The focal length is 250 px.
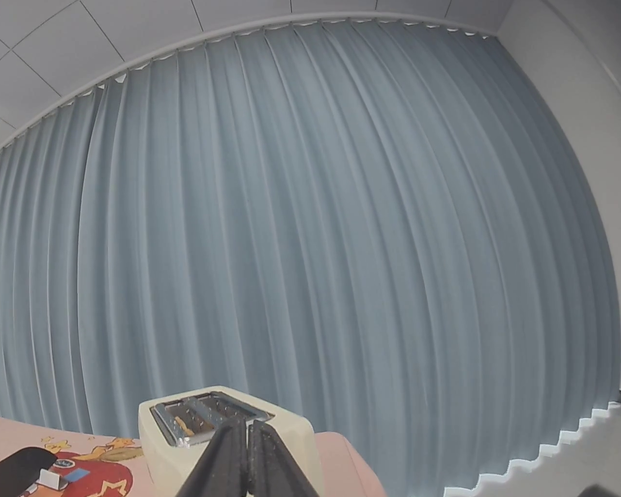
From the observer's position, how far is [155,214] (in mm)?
1038

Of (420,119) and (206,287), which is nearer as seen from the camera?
(206,287)

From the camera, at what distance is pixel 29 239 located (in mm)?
970

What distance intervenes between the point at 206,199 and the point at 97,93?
1417mm

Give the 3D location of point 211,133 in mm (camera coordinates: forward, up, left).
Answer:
(1193, 609, 479)

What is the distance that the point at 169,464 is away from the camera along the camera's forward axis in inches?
4.18

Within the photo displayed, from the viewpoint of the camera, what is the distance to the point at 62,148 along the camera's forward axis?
112.4 centimetres

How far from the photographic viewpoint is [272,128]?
47.57 inches

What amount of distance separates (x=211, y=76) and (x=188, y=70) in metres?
0.225

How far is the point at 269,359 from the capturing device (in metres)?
0.927

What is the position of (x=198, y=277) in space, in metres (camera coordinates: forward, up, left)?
(0.976, -0.112, 0.466)

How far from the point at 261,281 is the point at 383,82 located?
4.185 feet

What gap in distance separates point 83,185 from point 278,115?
115.7cm

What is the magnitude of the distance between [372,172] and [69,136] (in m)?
1.908

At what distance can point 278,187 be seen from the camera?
1.118 m

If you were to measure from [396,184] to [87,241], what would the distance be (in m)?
1.516

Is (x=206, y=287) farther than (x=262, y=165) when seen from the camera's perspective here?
No

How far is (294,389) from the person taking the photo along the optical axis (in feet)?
2.860

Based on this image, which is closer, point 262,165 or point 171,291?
point 171,291

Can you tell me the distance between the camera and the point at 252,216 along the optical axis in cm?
107.8

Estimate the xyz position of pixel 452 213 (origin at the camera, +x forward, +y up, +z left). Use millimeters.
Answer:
(1119, 173, -645)
